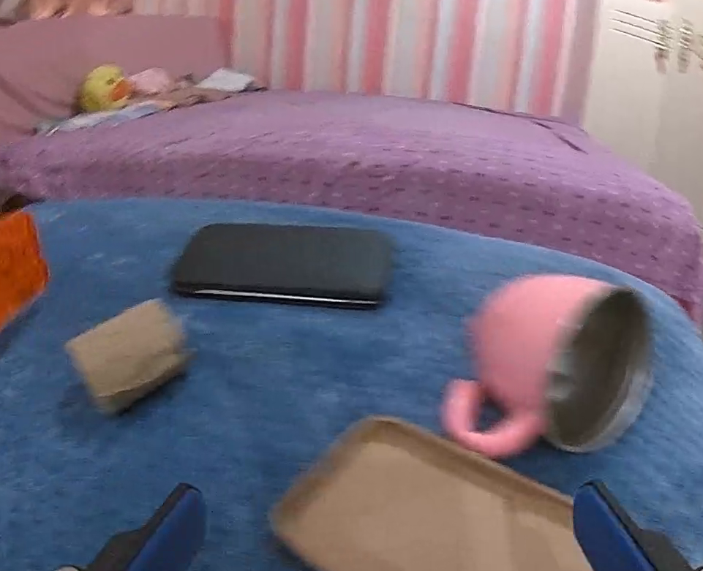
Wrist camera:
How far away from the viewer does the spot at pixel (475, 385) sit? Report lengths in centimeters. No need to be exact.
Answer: 21 cm.
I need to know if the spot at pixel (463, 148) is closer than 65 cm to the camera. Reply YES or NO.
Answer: NO.
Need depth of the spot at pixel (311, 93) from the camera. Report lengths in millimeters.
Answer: 2368 mm.
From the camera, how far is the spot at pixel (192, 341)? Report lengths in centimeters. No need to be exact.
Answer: 25 cm.
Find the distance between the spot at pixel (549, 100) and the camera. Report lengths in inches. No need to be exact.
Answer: 96 in.
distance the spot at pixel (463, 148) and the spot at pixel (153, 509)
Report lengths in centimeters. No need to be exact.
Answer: 94 cm.
